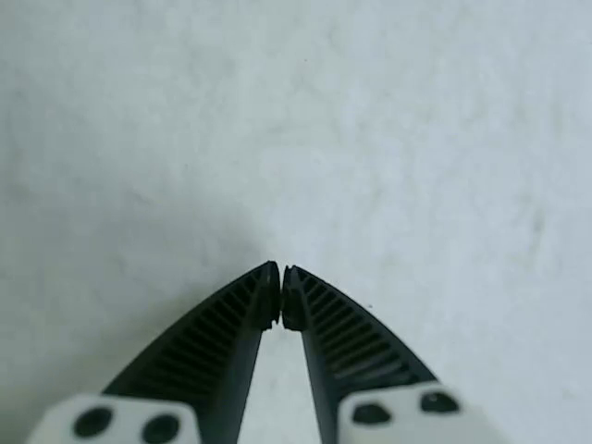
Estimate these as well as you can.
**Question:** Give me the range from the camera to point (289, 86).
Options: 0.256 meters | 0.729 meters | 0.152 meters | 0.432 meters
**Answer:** 0.152 meters

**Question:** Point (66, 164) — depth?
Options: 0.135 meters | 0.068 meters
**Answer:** 0.135 meters

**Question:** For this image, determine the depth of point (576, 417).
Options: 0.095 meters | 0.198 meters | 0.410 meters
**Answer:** 0.198 meters

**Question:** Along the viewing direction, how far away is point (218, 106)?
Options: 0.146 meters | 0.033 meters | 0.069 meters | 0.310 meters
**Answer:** 0.146 meters

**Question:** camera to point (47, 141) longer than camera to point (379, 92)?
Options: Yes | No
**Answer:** No

